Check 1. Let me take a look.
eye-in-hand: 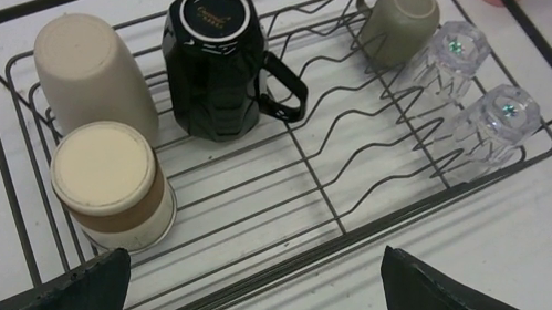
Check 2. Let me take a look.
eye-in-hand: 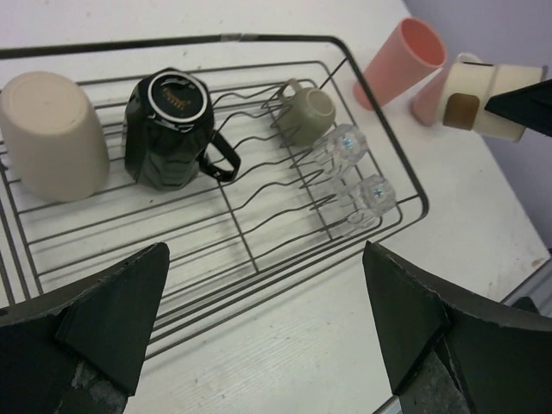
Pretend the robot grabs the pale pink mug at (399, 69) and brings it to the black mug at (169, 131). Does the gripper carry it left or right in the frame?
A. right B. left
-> B.
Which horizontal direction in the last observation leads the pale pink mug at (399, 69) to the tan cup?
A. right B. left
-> B.
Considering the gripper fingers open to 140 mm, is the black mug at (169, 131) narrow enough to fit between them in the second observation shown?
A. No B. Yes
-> B.
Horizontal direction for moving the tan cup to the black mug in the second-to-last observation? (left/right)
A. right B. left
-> A.
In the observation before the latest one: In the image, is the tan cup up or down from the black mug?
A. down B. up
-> A.
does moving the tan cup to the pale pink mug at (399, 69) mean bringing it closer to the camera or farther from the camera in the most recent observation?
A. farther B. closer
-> A.
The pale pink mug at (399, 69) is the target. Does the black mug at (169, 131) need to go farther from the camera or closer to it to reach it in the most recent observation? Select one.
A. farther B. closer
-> A.
